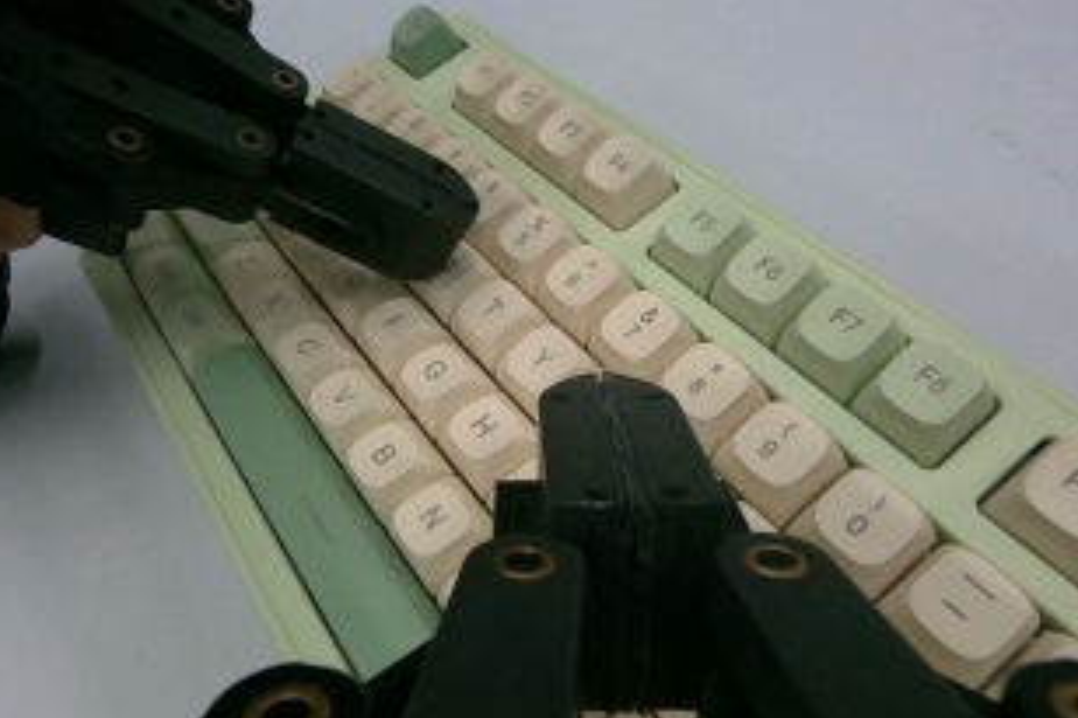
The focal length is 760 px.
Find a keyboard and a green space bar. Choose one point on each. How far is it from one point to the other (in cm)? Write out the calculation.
Keyboard: pixel (1044, 541), depth ~ 12.0 cm
Green space bar: pixel (379, 611), depth ~ 13.9 cm
Difference in the image plane ~ 11.1 cm
Depth difference = 13.9 - 12.0 = 1.9 cm
Distance = sqrt(difference in the image plane**2 + depth difference**2) = sqrt(11.1**2 + 1.9**2) = 11.3 cm
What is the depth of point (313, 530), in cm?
15.0
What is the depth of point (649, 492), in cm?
7.0
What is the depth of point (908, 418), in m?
0.134
